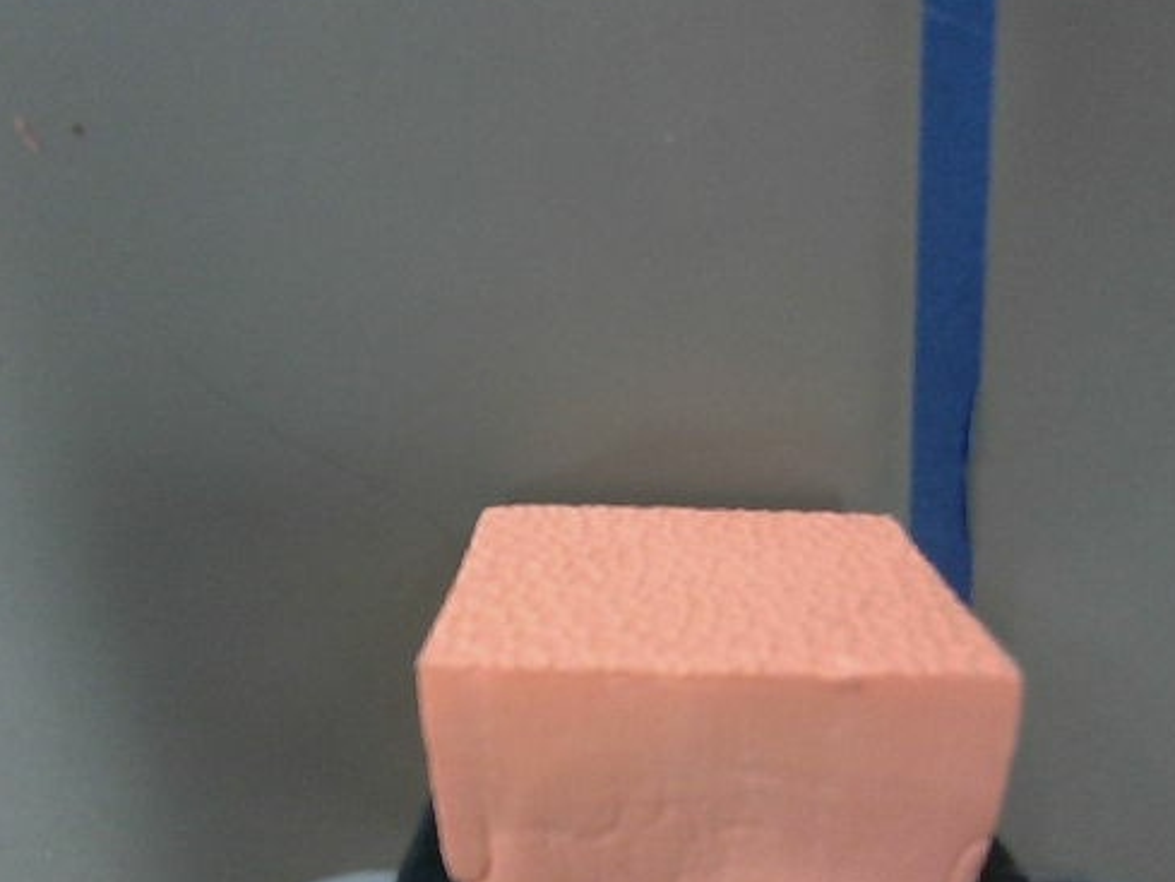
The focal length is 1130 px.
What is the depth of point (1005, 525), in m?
0.17
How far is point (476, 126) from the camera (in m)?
0.15
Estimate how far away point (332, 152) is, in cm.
15.6
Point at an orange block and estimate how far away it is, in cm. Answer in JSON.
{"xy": [722, 731], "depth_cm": 10.7}
